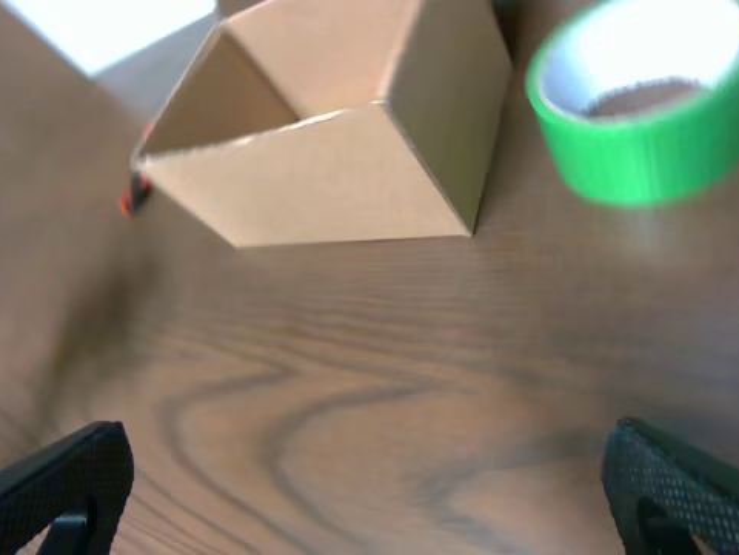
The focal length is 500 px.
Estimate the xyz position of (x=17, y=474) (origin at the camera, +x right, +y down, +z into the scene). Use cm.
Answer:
(-5.0, 2.8, 7.0)

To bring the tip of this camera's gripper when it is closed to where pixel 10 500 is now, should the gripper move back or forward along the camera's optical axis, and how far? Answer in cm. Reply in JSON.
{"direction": "back", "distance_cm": 3.0}

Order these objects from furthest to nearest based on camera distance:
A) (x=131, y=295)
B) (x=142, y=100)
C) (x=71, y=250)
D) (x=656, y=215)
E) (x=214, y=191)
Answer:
1. (x=142, y=100)
2. (x=71, y=250)
3. (x=131, y=295)
4. (x=214, y=191)
5. (x=656, y=215)

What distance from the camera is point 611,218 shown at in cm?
23.1

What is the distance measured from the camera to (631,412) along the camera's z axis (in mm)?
187

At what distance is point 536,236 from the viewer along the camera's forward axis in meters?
0.247

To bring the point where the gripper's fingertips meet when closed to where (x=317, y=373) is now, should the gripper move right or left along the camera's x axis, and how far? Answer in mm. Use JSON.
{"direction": "left", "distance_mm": 27}

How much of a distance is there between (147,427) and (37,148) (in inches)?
29.89

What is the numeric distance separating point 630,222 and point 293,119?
0.934 feet

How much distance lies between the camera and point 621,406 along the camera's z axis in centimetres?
19.0

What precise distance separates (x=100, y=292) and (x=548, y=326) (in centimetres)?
40.5

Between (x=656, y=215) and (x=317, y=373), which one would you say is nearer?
(x=656, y=215)

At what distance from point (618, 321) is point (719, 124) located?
8.5cm

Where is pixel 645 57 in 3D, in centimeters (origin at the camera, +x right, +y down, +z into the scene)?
(13.9, -11.0, 25.0)

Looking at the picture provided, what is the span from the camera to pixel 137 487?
304mm

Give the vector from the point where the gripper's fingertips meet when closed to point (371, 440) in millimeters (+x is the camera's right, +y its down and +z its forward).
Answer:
(2, 43, 142)

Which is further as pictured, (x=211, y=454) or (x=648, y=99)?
(x=211, y=454)

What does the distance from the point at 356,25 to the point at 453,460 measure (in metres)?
0.278

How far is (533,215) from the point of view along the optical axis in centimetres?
25.4

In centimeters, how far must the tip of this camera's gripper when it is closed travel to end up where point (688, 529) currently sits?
5.3

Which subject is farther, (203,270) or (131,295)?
(131,295)

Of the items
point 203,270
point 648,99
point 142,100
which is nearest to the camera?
point 648,99

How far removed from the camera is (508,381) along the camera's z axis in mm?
217

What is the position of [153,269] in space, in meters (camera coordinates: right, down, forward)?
(-0.187, -0.007, 0.428)

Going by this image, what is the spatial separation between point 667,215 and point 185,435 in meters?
0.286

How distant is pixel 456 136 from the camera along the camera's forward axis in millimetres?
252

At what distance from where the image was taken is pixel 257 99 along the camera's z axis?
38.3 centimetres
